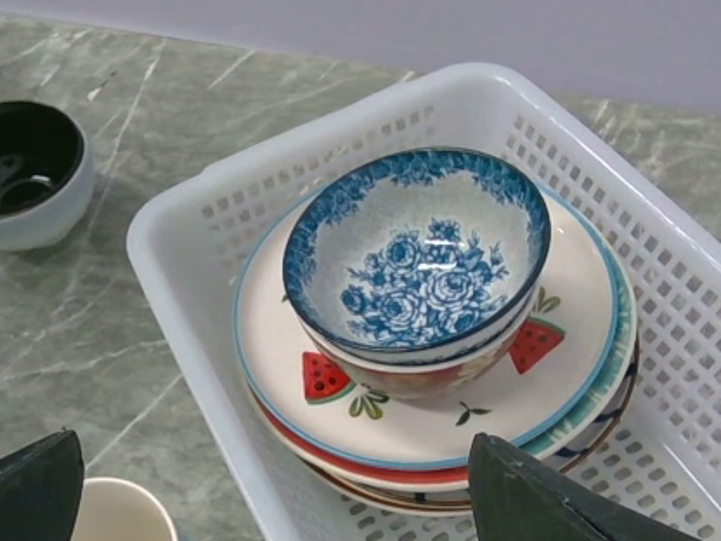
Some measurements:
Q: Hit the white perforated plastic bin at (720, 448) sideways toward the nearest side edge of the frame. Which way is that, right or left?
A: right
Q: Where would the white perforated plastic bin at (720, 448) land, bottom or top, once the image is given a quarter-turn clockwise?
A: bottom
